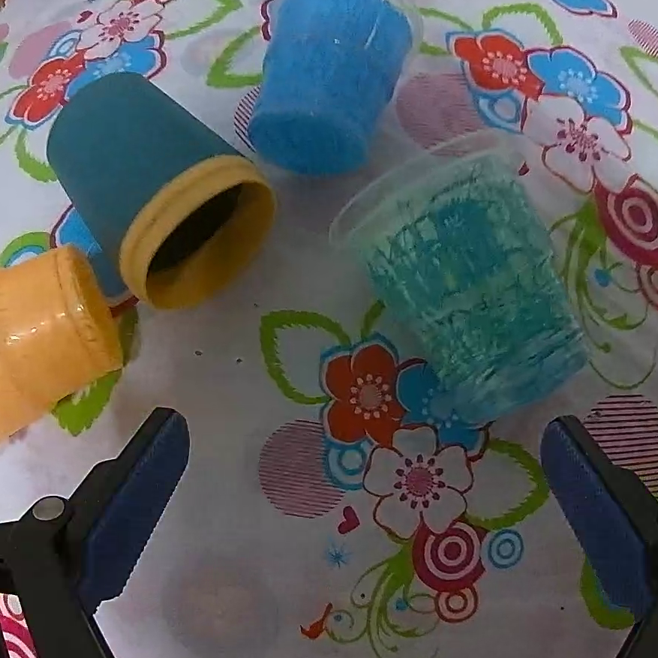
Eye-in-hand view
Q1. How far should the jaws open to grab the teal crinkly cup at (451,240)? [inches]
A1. 2.2in

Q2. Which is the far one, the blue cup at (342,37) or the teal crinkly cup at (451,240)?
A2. the blue cup

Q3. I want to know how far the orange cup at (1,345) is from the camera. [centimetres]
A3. 12.2cm

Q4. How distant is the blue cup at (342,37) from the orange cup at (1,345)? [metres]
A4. 0.176m

